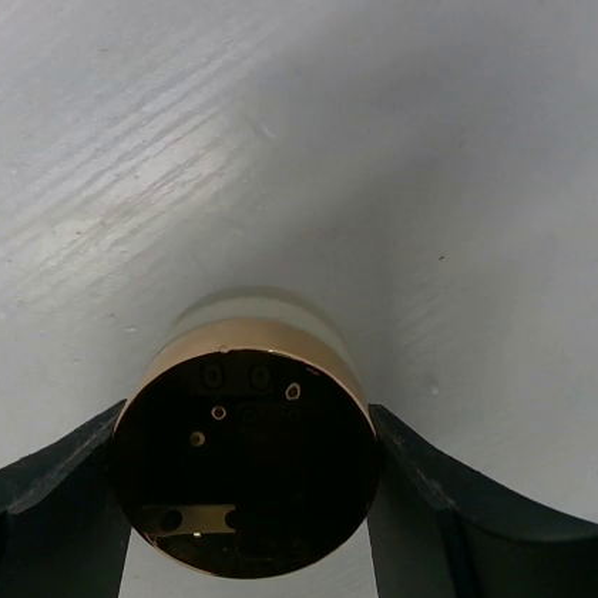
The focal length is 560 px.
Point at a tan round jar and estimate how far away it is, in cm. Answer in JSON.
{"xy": [242, 456], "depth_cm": 11.5}
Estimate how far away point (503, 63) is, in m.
0.12
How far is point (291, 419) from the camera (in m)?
0.11
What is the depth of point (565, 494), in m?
0.17
